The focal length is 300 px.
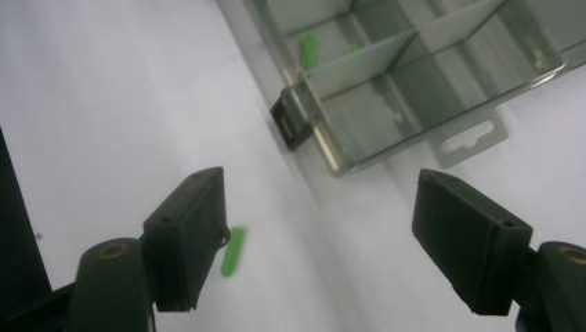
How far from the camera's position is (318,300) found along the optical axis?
6.33 inches

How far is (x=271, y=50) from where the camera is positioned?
0.161 m

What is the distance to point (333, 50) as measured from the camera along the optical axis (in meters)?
0.190

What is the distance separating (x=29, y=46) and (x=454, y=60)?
0.262m

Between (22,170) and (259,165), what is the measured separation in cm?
12.8

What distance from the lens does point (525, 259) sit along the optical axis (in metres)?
0.066

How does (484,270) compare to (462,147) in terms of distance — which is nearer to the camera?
(484,270)

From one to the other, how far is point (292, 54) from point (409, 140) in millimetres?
68

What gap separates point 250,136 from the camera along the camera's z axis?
17.6 centimetres

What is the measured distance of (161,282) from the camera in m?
0.067

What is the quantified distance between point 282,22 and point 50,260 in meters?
0.184

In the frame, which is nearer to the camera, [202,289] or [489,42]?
[202,289]

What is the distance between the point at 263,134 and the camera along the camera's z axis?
17.7 centimetres

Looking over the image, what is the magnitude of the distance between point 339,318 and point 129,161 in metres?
0.144

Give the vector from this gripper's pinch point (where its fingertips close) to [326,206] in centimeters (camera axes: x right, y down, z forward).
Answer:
(1.1, 1.7, 5.9)

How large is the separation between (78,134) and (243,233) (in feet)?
0.358

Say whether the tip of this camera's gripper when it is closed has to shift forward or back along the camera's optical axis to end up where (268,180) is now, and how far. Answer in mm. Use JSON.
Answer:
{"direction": "forward", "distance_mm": 59}

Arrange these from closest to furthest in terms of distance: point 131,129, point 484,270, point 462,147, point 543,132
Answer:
point 484,270 < point 462,147 < point 131,129 < point 543,132

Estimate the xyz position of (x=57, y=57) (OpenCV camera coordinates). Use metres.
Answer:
(-0.140, -0.065, 0.177)

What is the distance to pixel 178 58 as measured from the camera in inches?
7.20

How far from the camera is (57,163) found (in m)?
0.165

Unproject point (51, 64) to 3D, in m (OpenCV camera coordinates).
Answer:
(-0.142, -0.060, 0.176)

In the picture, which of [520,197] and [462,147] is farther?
[520,197]

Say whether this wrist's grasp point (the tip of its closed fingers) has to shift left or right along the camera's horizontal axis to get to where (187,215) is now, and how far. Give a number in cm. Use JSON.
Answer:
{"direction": "left", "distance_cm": 3.3}

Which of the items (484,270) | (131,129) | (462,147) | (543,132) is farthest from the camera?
(543,132)

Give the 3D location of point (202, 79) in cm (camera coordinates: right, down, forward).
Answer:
(-5.4, -5.2, 18.1)

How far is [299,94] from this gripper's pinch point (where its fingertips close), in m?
0.054
